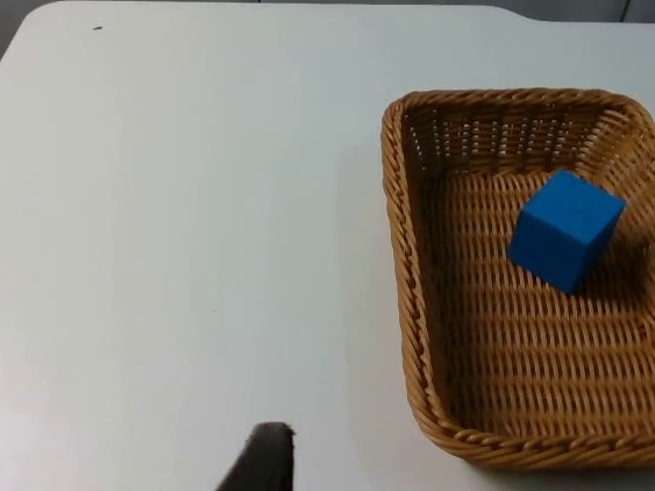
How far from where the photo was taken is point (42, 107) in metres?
0.66

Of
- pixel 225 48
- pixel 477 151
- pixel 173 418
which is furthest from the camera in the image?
pixel 225 48

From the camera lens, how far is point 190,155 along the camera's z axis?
0.62m

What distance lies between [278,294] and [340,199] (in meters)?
0.11

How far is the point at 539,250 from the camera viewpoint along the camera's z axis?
490 mm

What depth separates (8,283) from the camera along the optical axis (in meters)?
0.52

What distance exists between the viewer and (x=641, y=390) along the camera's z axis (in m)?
0.45

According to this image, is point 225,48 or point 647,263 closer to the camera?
point 647,263

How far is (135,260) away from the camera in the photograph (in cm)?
53.6

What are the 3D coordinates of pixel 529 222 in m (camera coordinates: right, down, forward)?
(0.135, -0.015, 0.480)

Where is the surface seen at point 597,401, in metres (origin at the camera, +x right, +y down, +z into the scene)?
(0.167, 0.097, 0.444)

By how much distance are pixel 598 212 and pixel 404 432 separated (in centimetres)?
19.3

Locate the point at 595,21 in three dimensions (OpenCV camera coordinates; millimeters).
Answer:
(304, -254, 828)

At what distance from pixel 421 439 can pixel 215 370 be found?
14.1 cm

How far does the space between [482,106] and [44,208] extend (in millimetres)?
353

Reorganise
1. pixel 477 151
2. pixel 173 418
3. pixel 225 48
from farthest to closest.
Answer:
pixel 225 48, pixel 477 151, pixel 173 418

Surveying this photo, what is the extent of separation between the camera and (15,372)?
0.47 metres

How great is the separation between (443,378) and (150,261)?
0.23m

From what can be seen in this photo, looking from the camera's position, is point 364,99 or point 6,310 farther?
point 364,99

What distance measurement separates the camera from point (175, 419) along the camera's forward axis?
0.45 m

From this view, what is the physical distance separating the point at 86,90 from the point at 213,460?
40.7 centimetres

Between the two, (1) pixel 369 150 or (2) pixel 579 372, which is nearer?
(2) pixel 579 372

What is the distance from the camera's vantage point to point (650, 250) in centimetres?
49.4
